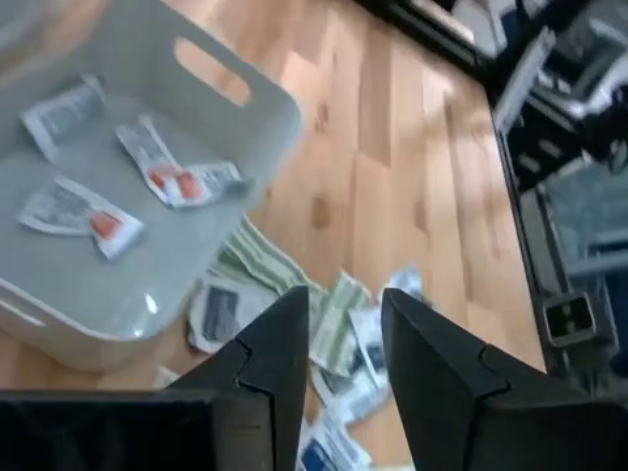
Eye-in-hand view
[INFO] distance from camera to pixel [258, 200]: 33 centimeters
[INFO] pixel [245, 155] depth (from camera): 32 centimeters
[INFO] pixel [1, 261]-pixel [552, 359] closer to camera: pixel [1, 261]
[INFO] camera-to-pixel [606, 257] distance: 121 centimeters
[INFO] pixel [200, 21] camera distance: 40 centimeters
[INFO] pixel [472, 90] distance to camera: 65 centimeters
